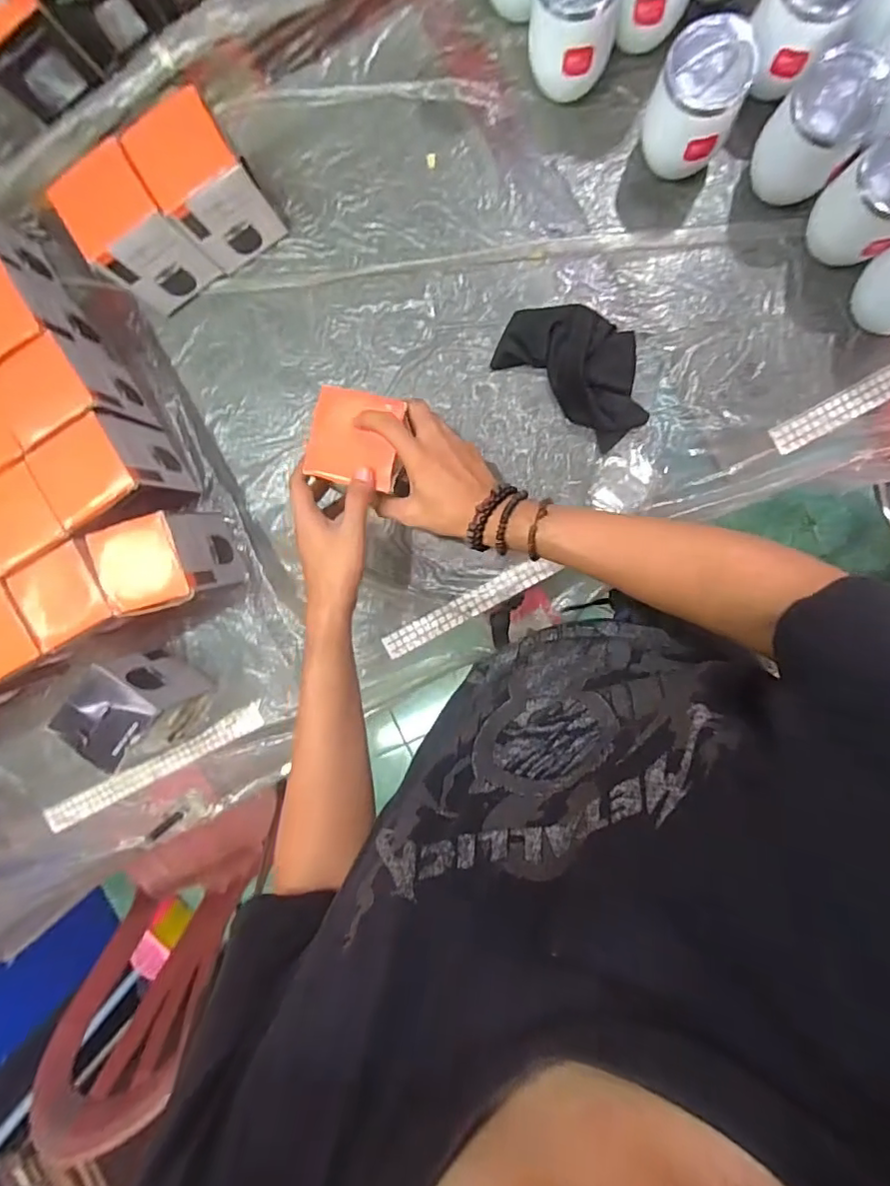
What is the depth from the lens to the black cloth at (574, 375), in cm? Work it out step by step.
Edge pixels: (511, 316), (648, 419)
True size across the view ≈ 18.8 cm
Size in the image = √((648 − 511)² + (419 − 316)²) = 171 px
Focal length ≈ 560 px
Depth = focal length × true size ÷ size in the image = 560 × 18.8 ÷ 171 = 61.6 cm
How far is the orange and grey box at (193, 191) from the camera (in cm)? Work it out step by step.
Edge pixels: (150, 107), (251, 261)
True size across the view ≈ 19.5 cm
Size in the image = √((251 − 150)² + (261 − 107)²) = 184 px
Depth = focal length × true size ÷ size in the image = 560 × 19.5 ÷ 184 = 59.3 cm
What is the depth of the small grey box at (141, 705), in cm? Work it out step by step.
Edge pixels: (175, 655), (88, 764)
True size across the view ≈ 16.0 cm
Size in the image = √((175 − 88)² + (764 − 655)²) = 139 px
Depth = focal length × true size ÷ size in the image = 560 × 16.0 ÷ 139 = 64.5 cm
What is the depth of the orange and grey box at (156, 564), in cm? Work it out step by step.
Edge pixels: (96, 582), (234, 537)
True size across the view ≈ 16.3 cm
Size in the image = √((234 − 96)² + (582 − 537)²) = 145 px
Depth = focal length × true size ÷ size in the image = 560 × 16.3 ÷ 145 = 63.0 cm
